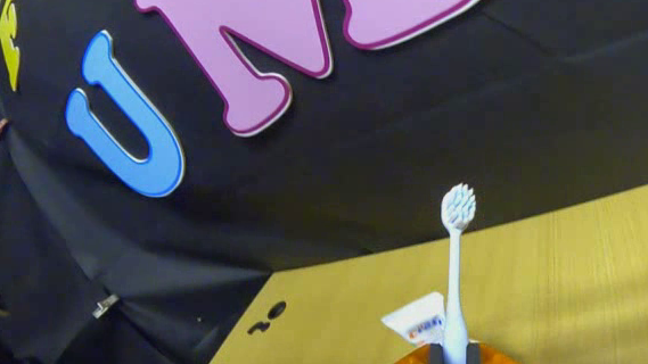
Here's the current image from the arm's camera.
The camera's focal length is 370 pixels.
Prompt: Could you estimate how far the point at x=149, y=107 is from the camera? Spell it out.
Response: Twenty inches.

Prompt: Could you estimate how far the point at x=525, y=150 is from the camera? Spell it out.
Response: Fourteen inches.

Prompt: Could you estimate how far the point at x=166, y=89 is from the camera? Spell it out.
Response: Eighteen inches.

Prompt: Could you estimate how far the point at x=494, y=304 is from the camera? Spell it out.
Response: Fourteen inches.

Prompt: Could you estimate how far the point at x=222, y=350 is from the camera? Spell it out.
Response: Twenty-eight inches.

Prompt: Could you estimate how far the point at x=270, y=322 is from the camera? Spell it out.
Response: Twenty-seven inches.

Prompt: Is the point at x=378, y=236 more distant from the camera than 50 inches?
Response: Nope.

